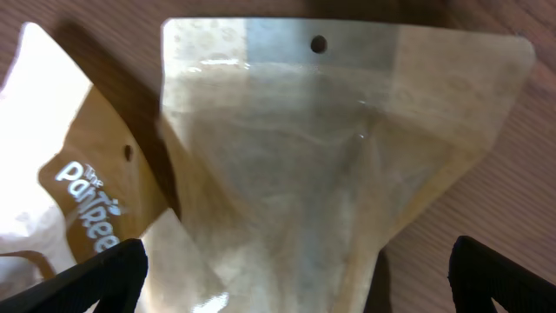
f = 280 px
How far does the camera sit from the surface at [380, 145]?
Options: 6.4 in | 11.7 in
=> 6.4 in
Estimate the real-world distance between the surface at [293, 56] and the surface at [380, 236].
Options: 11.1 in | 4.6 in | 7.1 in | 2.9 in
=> 4.6 in
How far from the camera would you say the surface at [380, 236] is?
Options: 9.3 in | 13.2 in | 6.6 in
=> 6.6 in
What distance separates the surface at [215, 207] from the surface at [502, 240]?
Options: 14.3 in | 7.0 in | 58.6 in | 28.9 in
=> 7.0 in
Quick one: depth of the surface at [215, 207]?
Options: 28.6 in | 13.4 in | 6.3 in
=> 6.3 in
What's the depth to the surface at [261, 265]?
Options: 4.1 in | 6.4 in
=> 6.4 in
